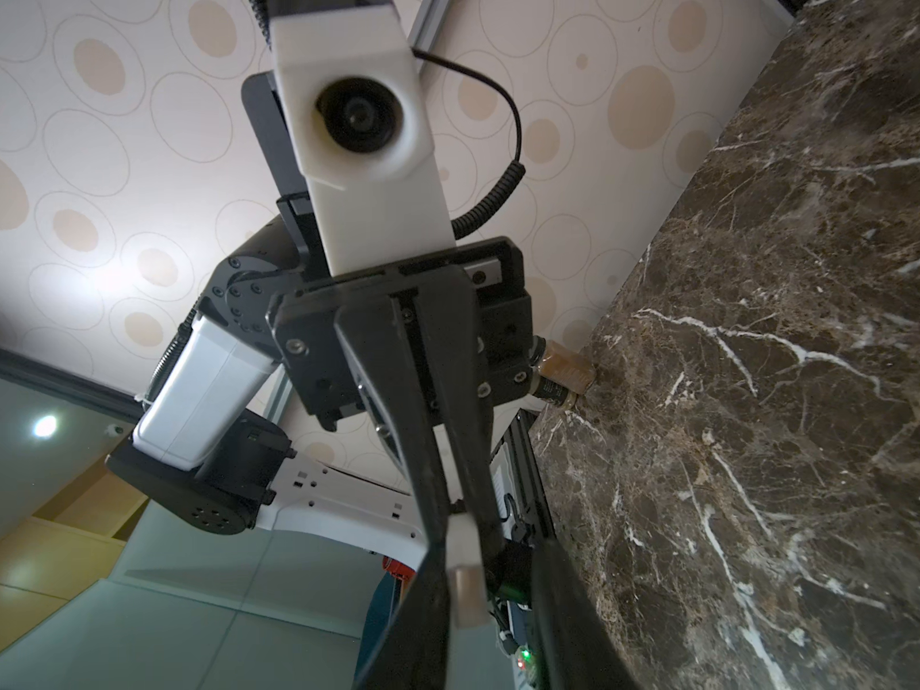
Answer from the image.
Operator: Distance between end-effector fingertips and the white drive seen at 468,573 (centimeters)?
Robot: 1.1
